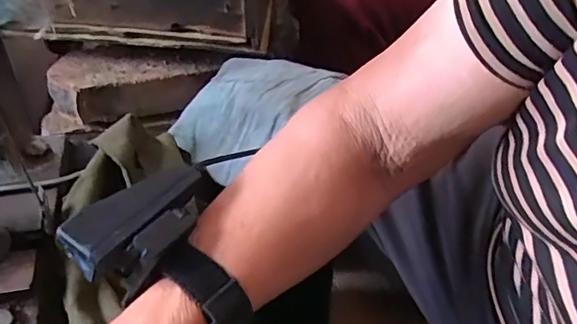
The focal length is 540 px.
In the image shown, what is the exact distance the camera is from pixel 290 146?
31.4 cm

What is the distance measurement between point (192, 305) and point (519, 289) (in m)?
0.200

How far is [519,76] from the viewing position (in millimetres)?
270

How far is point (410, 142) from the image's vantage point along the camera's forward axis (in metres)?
0.310

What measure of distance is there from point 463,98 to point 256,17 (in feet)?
1.183

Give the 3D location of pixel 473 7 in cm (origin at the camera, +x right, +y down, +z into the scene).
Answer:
(9.3, -7.8, 27.0)

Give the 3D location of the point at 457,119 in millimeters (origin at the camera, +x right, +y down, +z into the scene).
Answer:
(92, -23, 292)

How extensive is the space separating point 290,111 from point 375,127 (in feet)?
0.686

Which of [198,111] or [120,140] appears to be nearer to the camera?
[120,140]

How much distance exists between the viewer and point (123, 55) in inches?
26.15

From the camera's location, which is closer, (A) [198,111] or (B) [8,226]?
(B) [8,226]

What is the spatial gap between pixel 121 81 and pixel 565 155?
1.616ft

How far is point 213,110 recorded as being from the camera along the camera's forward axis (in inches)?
22.14

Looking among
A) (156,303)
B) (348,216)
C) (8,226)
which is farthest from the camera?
(8,226)

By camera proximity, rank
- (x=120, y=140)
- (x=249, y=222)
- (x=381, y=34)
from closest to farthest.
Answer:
(x=249, y=222)
(x=120, y=140)
(x=381, y=34)

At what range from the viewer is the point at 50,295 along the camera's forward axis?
37.9cm

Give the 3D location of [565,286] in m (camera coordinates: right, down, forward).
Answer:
(0.139, 0.063, 0.269)

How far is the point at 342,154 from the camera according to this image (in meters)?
0.308

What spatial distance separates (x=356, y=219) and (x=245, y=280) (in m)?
0.090

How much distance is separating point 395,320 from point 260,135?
0.407m

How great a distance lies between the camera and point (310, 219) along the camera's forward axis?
291mm

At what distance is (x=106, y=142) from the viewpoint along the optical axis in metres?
0.487
